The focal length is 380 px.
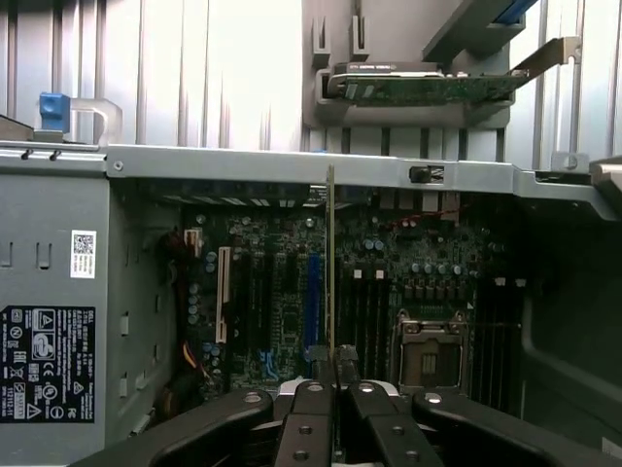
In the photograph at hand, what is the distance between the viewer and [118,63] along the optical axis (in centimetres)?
36.0

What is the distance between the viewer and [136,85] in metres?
0.361

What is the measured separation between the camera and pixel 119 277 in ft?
0.733

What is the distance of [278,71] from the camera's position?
0.369m

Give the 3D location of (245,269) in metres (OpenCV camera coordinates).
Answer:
(-0.060, 0.028, 0.355)

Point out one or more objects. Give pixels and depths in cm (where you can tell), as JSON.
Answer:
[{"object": "socket", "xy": [430, 351], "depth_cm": 36.6}, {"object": "ram", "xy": [330, 264]}]

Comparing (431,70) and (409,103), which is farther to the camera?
(409,103)

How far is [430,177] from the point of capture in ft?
0.697

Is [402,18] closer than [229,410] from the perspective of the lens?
No

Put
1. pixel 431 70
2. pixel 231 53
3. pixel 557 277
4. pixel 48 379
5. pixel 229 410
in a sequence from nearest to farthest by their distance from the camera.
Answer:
1. pixel 229 410
2. pixel 48 379
3. pixel 431 70
4. pixel 557 277
5. pixel 231 53

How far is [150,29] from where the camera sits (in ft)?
1.185

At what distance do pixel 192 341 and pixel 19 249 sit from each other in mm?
166

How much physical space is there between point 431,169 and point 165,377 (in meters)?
0.267

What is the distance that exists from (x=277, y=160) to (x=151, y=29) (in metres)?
0.258

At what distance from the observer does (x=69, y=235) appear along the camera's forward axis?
205 mm

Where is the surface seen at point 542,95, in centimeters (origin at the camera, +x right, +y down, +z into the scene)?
(23.9, -14.6, 38.9)

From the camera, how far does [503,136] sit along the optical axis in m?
0.389

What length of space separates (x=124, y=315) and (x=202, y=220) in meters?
0.136
